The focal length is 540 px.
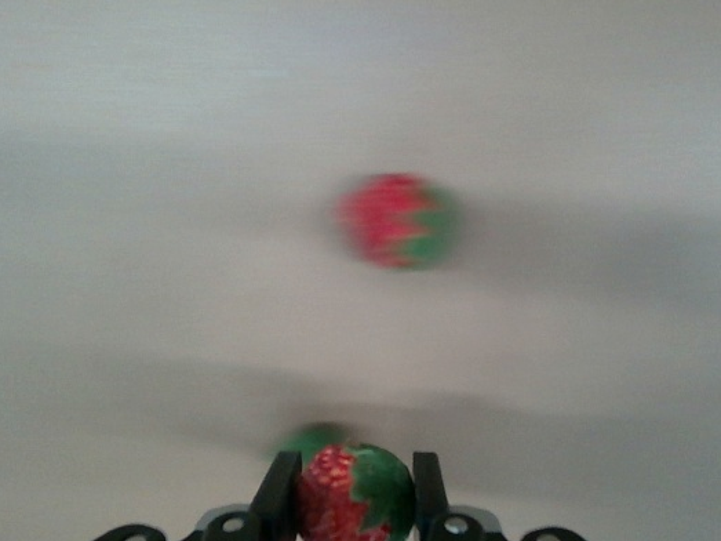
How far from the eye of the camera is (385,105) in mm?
185

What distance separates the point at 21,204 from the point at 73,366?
6.5 cm

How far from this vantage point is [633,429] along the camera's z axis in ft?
0.648

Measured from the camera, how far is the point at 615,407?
0.196 m

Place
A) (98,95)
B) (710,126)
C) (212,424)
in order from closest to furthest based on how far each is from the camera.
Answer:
(710,126)
(98,95)
(212,424)

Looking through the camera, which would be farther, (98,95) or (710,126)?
(98,95)

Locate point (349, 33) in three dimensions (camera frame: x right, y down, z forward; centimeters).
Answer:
(-0.3, -7.9, 18.1)

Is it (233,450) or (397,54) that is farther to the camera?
(233,450)

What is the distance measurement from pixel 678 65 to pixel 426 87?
83 millimetres

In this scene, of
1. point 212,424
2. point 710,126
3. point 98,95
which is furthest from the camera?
point 212,424

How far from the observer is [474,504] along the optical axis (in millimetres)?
212

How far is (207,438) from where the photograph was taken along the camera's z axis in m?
0.219

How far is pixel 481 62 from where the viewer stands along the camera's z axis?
0.584ft

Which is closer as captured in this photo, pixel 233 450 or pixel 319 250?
pixel 319 250

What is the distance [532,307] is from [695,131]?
0.080m

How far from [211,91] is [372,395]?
12.5cm

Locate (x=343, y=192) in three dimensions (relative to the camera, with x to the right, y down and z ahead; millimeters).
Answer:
(-6, -28, 192)

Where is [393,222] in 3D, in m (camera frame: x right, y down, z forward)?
(0.010, -0.014, 0.164)

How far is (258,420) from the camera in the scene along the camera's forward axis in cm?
21.5

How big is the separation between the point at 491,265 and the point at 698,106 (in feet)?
0.283

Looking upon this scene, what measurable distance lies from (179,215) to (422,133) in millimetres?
93

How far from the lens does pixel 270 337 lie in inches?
8.16

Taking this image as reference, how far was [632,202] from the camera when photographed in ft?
0.593
